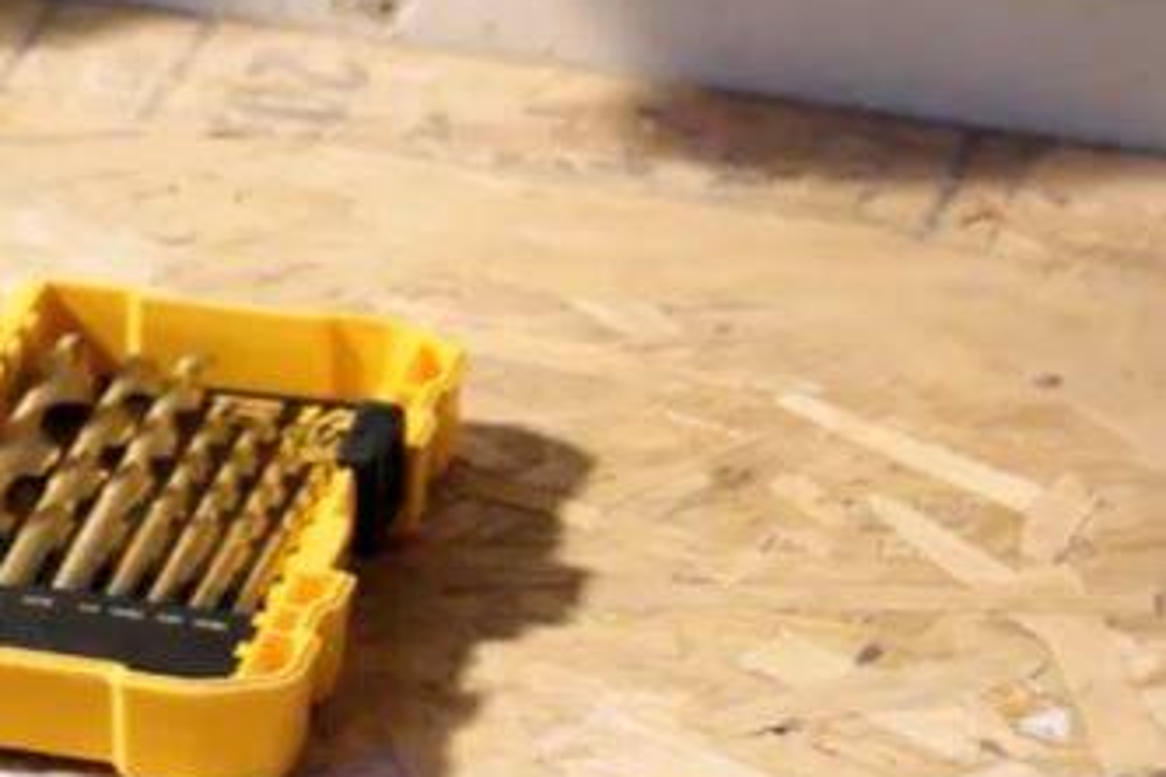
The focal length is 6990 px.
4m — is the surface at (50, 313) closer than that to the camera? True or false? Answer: True
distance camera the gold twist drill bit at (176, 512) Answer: About 1.41m
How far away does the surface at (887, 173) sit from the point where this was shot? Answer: About 1.59m
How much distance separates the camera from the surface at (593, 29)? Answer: About 1.64m
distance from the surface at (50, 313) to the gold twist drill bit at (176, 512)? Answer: About 0.08m
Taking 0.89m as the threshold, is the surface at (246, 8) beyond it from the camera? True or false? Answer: True
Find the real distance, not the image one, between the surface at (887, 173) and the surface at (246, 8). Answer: About 0.17m
